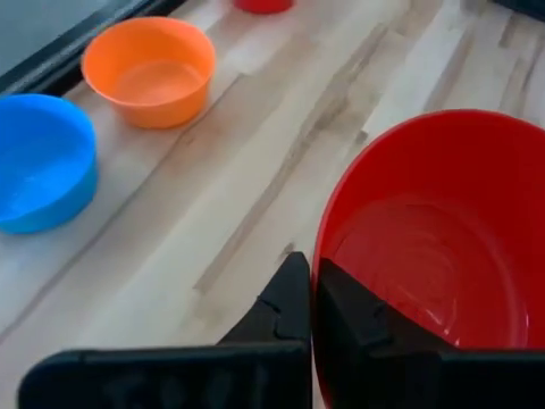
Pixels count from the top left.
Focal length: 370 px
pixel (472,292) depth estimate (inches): 6
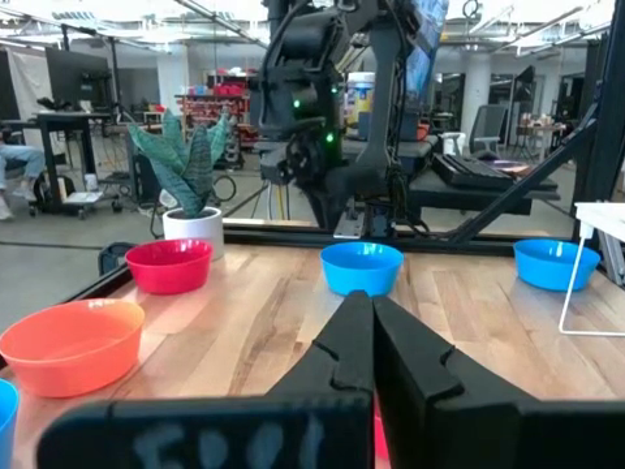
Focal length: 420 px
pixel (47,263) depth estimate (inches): 105
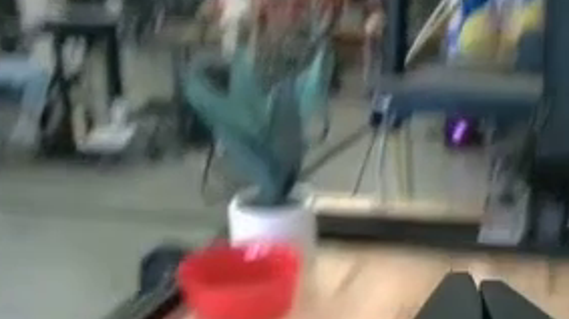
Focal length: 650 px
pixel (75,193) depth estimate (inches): 139
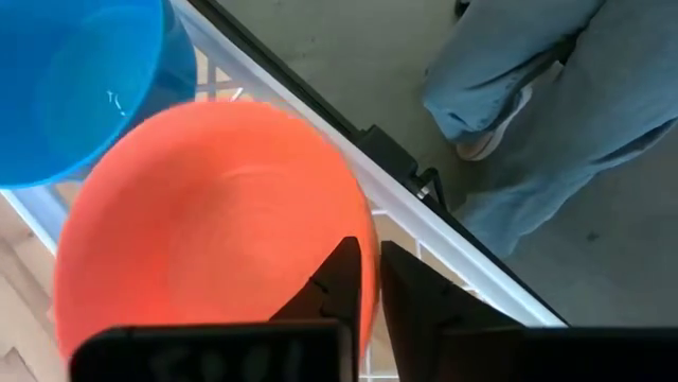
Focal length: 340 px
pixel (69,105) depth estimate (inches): 7
